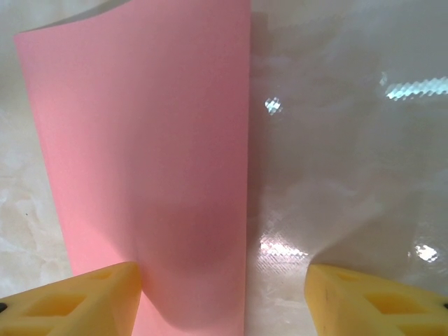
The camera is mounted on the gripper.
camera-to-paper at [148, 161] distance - 3.6 inches.
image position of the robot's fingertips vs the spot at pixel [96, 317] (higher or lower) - Higher.
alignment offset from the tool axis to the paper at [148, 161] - 1.0 inches left, 1.4 inches up.
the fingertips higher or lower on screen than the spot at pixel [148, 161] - Lower.
